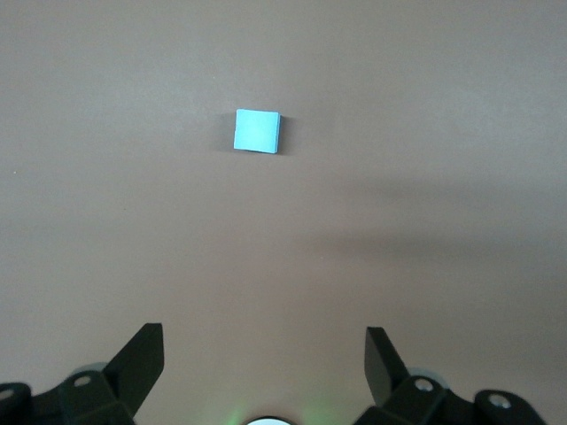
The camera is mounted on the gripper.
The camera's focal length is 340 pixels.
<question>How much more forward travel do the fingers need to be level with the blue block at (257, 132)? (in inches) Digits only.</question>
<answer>13.9</answer>
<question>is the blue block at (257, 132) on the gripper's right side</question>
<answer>No.</answer>
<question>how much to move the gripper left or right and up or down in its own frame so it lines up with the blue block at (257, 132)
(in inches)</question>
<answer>left: 1.3, up: 6.1</answer>
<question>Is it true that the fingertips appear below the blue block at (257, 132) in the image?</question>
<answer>Yes.</answer>
